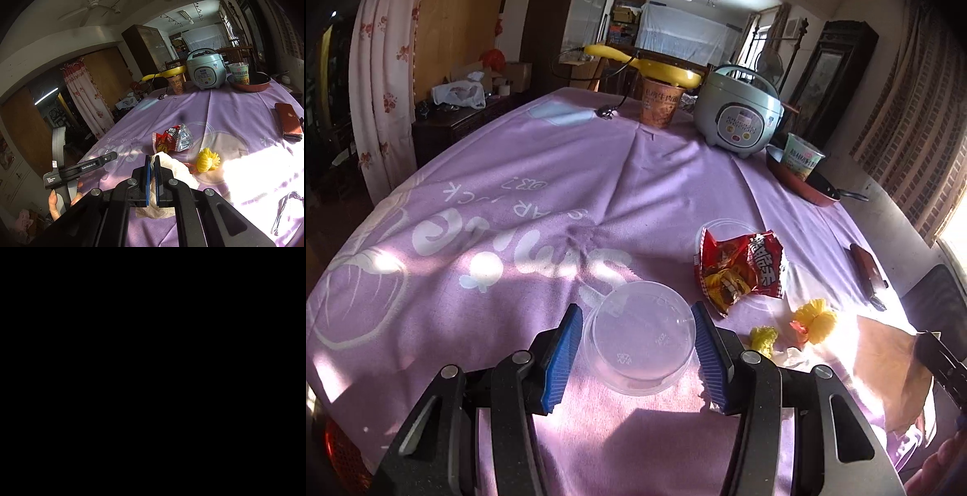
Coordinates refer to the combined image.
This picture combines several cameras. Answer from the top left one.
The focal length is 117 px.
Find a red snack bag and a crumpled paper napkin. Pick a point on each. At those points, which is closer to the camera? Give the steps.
Red snack bag: at (171, 138), depth ≈ 29.5 cm
Crumpled paper napkin: at (177, 169), depth ≈ 13.0 cm
Compare the depths: 13.0 < 29.5
Closer to the camera: crumpled paper napkin
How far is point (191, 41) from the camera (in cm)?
365.0
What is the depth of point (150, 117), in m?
0.55
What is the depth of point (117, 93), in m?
2.24
